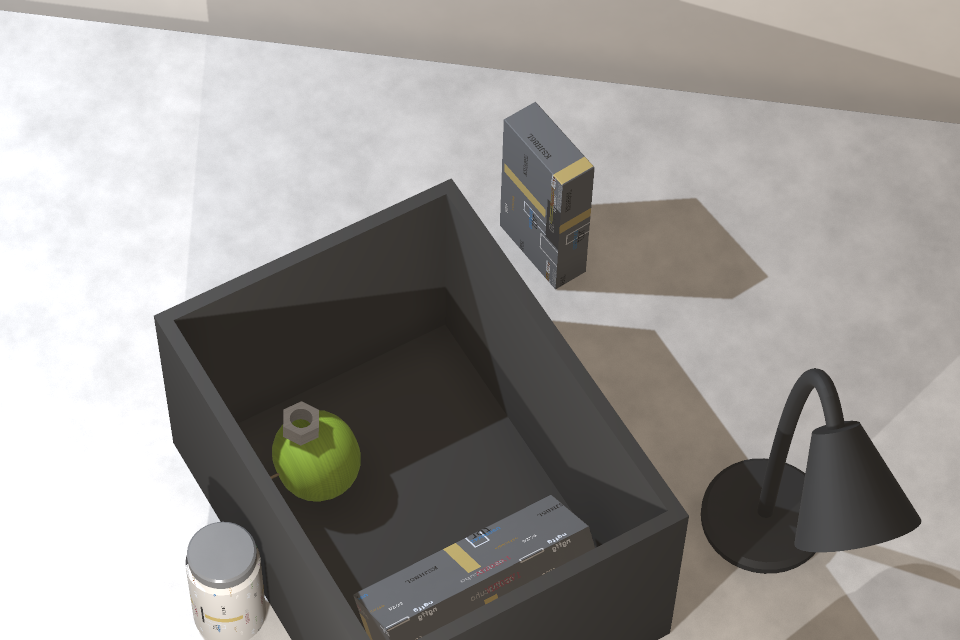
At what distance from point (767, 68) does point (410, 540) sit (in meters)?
0.65

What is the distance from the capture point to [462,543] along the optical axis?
247.5cm

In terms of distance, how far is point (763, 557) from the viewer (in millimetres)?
2527

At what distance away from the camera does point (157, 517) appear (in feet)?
8.40

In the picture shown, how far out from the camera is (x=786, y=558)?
252.7cm

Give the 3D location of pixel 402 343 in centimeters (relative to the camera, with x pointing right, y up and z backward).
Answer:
(-7.4, -2.3, -266.1)

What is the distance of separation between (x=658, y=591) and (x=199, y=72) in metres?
0.79

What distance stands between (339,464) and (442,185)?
27.0 centimetres

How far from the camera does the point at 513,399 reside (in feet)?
8.47

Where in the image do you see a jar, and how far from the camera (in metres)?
(225, 582), 2.389 metres

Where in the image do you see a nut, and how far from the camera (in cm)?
[297,432], 249.0 cm

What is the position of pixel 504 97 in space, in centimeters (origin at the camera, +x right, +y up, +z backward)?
(2.5, 22.7, -283.1)

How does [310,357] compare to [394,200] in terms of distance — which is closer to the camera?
[310,357]

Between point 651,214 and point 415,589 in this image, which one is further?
point 651,214

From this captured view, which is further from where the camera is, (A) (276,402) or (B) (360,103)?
(B) (360,103)

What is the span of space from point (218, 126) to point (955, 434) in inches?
31.44

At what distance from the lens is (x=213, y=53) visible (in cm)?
285.6

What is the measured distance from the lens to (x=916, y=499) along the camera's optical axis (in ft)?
8.47

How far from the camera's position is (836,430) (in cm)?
226.1
